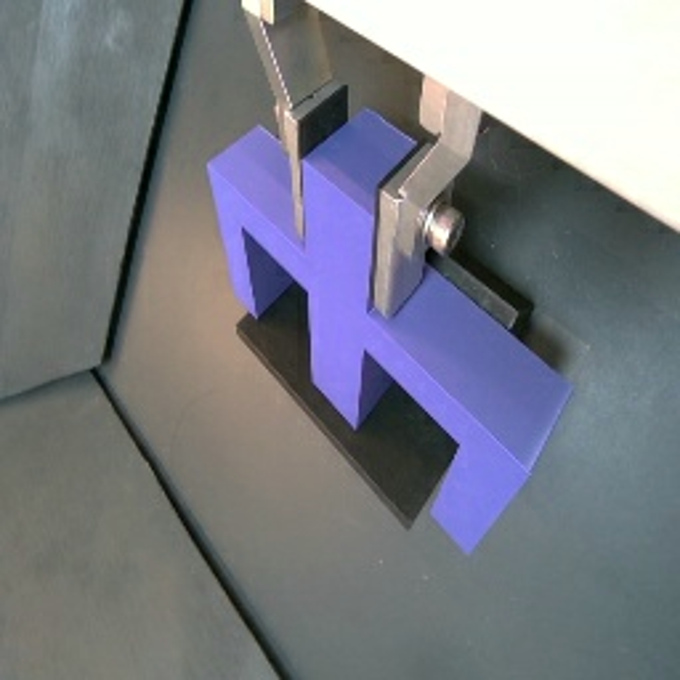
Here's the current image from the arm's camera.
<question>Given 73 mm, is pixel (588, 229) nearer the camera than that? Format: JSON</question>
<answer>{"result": false}</answer>
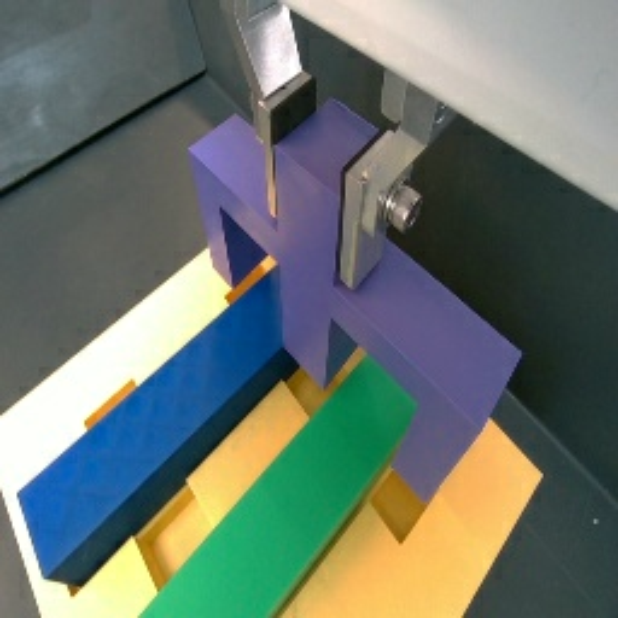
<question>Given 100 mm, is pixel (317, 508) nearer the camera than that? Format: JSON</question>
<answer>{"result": false}</answer>
